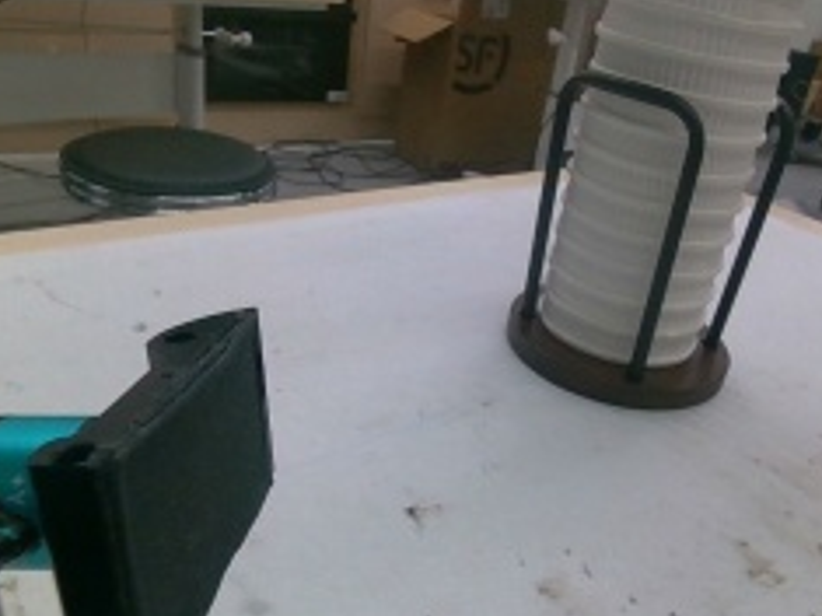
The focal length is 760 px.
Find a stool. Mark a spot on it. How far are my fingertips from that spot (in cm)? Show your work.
Where the fingertips would meet: pixel (551, 395), depth ≈ 11.4 cm
Stool: pixel (148, 166), depth ≈ 113.2 cm
Ahead = object depth − fingertip depth = 113.2 − 11.4 = 101.8 cm
Right of the fingertips ≈ -51.6 cm
Down from the fingertips ≈ -27.6 cm
Total distance = √(ahead² + right² + down²) = √(101.8² + (-51.6)² + (-27.6)²) = 117.4 cm
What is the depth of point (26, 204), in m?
1.96
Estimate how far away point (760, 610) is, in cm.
23.6
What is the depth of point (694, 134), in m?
0.28
